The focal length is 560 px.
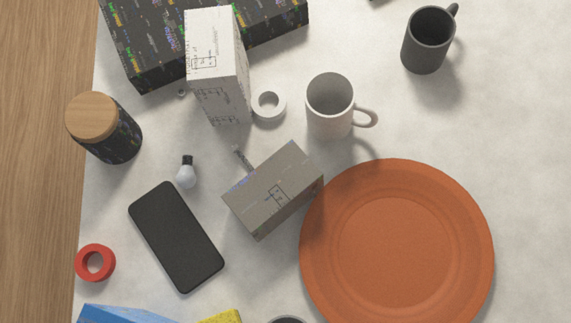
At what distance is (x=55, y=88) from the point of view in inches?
76.76

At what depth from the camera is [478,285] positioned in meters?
0.751

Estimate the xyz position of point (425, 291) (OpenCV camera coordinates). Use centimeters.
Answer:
(19.1, 17.8, 76.3)

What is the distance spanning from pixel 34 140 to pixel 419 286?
155.6 cm

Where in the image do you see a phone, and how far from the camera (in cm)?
[176, 237], 80.6 cm

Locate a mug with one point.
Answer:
(429, 33)

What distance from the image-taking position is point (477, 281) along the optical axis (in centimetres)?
75.3

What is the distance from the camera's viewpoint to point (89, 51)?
1.982 meters

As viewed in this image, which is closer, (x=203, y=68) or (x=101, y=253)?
(x=203, y=68)

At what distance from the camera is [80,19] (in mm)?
2023

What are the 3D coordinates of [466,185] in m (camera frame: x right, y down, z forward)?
(0.261, 0.035, 0.805)

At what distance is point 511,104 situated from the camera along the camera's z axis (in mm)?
836

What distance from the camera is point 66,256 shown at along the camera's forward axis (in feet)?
5.821

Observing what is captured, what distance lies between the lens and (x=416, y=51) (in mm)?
800

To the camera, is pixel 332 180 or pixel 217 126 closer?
pixel 332 180

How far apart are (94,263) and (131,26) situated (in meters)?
0.359

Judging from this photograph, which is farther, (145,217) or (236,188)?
(145,217)

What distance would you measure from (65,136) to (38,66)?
0.977 ft

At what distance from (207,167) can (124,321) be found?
30.5cm

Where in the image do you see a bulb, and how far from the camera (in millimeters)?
[186,173], 812 millimeters
